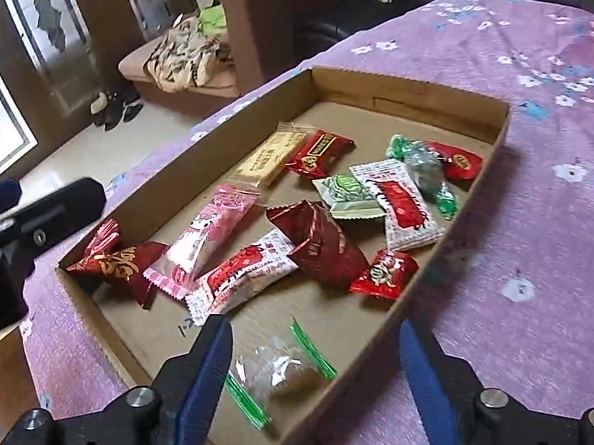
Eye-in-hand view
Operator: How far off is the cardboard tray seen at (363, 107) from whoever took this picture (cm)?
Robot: Roughly 35.5 centimetres.
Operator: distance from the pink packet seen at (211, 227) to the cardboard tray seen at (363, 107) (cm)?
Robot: Roughly 19.6 centimetres.
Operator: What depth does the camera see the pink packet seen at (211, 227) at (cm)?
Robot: Roughly 24.7 centimetres.
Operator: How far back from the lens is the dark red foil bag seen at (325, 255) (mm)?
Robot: Roughly 205 millimetres.
